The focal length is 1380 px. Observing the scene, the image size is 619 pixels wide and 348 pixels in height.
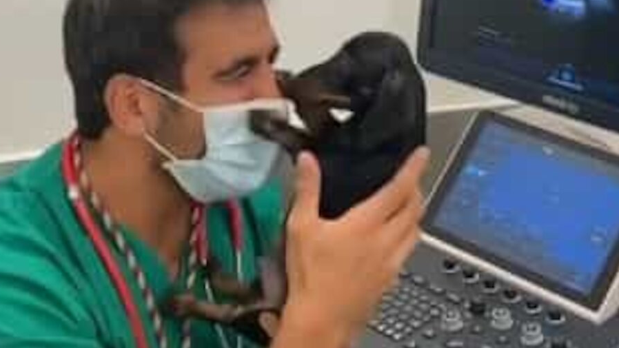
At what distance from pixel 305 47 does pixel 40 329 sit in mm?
821

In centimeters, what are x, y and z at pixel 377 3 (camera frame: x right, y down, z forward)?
(10, -26, 211)

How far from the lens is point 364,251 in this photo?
1345mm

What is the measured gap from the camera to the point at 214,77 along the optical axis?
1449 millimetres

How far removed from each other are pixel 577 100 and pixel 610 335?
0.99ft

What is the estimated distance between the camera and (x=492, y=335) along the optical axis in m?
1.51

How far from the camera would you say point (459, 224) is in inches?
66.1

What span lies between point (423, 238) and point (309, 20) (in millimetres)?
500

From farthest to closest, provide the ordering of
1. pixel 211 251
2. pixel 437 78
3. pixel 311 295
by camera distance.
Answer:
pixel 437 78
pixel 211 251
pixel 311 295

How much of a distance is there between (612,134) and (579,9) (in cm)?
16

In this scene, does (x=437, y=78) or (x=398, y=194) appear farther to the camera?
(x=437, y=78)

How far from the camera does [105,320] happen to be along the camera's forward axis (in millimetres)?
1461

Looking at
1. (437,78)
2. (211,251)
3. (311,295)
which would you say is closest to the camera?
(311,295)

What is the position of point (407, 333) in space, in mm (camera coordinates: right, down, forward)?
(108, 176, 1522)

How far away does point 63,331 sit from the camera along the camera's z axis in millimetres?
1389

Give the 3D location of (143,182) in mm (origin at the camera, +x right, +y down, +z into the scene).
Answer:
(-179, 9, 1491)

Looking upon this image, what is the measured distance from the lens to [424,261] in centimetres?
166

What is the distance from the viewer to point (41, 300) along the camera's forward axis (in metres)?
1.39

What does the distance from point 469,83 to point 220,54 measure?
0.46 m

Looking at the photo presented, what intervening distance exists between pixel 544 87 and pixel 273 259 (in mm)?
413

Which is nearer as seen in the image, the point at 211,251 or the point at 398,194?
the point at 398,194

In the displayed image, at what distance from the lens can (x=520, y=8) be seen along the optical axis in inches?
67.2
